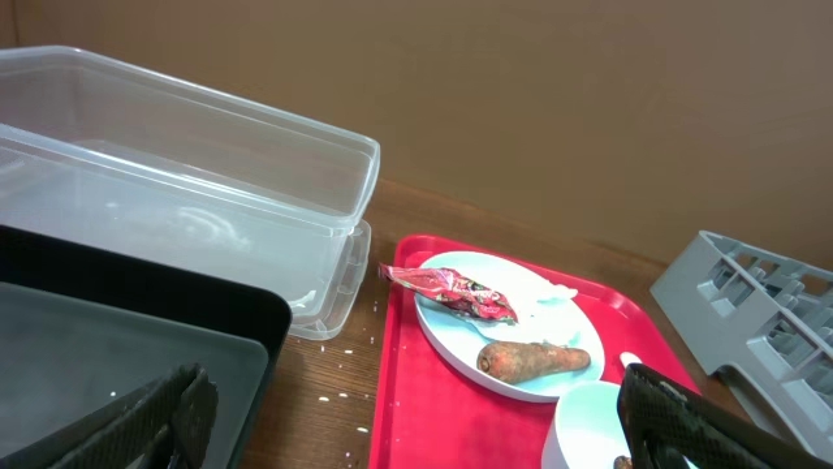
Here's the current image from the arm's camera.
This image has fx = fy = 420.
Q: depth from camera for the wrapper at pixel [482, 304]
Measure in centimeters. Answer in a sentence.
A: Measured from the camera, the wrapper at pixel [482, 304] is 37.1 cm away.
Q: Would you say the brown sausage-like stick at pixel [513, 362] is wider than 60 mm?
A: no
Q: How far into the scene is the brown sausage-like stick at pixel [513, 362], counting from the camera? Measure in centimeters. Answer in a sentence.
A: The brown sausage-like stick at pixel [513, 362] sits 31.5 cm from the camera.
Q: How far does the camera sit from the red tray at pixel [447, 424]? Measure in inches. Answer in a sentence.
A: The estimated depth of the red tray at pixel [447, 424] from the camera is 11.5 in.
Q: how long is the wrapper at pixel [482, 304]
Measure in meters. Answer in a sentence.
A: The maximum extent of the wrapper at pixel [482, 304] is roughly 0.105 m.
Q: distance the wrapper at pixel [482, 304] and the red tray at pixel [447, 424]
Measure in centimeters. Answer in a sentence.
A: The wrapper at pixel [482, 304] and the red tray at pixel [447, 424] are 11.3 cm apart.
